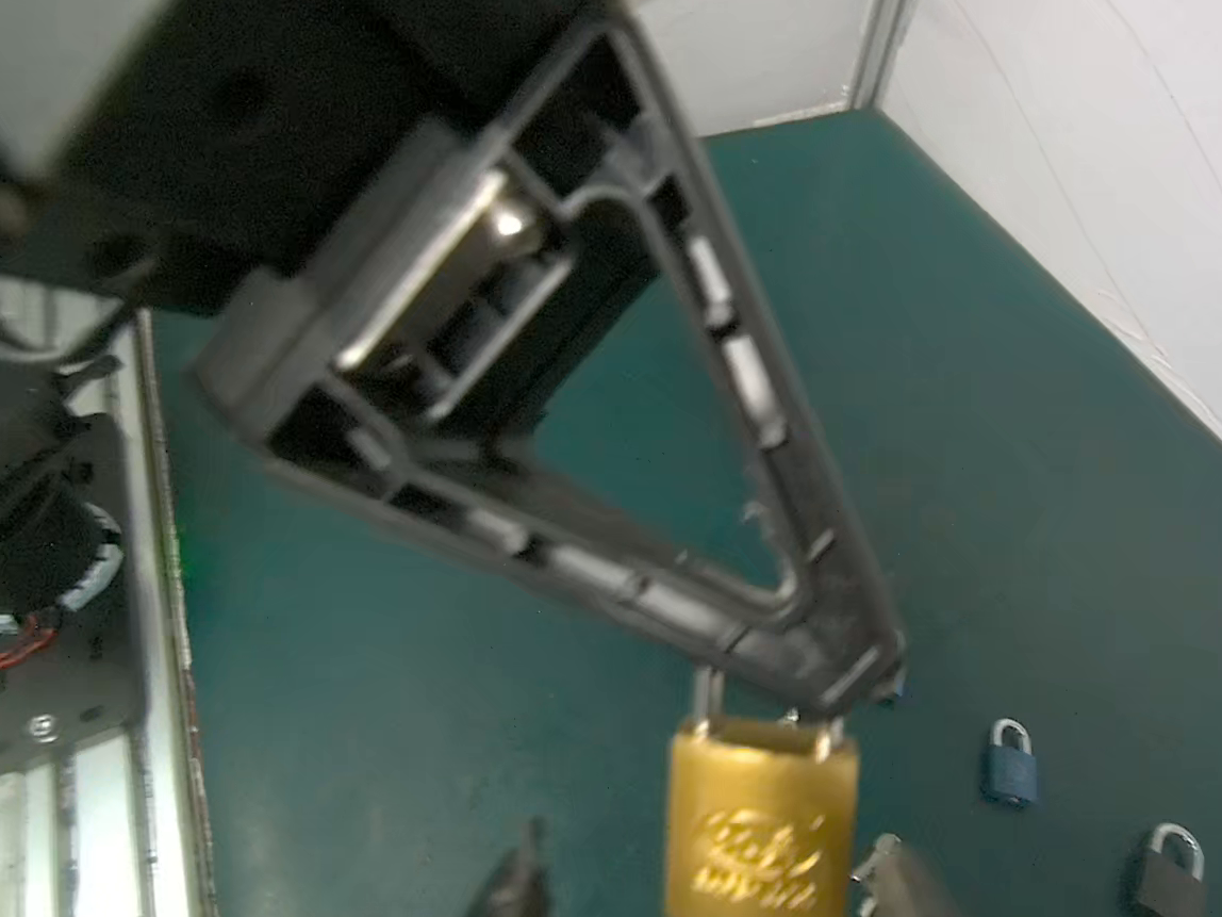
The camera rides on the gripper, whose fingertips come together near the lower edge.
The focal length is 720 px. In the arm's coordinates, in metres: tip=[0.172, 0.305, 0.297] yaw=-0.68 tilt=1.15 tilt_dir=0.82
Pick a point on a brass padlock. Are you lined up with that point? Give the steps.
Brass padlock: at (761, 795)
Spot straight below the gripper: (702, 887)
Offset right in the image ≈ 0.007 m
Offset up in the image ≈ 0.008 m
Image right, in the arm's axes = (cos(yaw), sin(yaw)) = (cos(-0.68), sin(-0.68)) = (0.778, -0.629)
Image up, in the arm's axes = (-sin(yaw), cos(yaw)) = (0.629, 0.778)
Move = offset right * image right + offset up * image up = 0.007 * (0.778, -0.629) + 0.008 * (0.629, 0.778) = (0.010, 0.002) m
Goal = tip + move = (0.172, 0.305) + (0.010, 0.002) = (0.182, 0.307) m
Distance to move = sqrt(0.010^2 + 0.002^2) = 0.010 m
Lined up (within 0.02 m)? 0.010 < 0.02, so yes
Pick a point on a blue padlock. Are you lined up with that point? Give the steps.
Blue padlock: at (1009, 758)
Spot straight below the gripper: (702, 887)
Offset right in the image ≈ 0.211 m
Offset up in the image ≈ 0.114 m
Image right, in the arm's axes = (cos(yaw), sin(yaw)) = (cos(-0.68), sin(-0.68)) = (0.778, -0.629)
Image up, in the arm's axes = (-sin(yaw), cos(yaw)) = (0.629, 0.778)
Move = offset right * image right + offset up * image up = 0.211 * (0.778, -0.629) + 0.114 * (0.629, 0.778) = (0.236, -0.044) m
Goal = tip + move = (0.172, 0.305) + (0.236, -0.044) = (0.408, 0.261) m
Distance to move = sqrt(0.236^2 + (-0.044)^2) = 0.240 m
Lined up (within 0.02 m)? 0.240 >= 0.02, so no
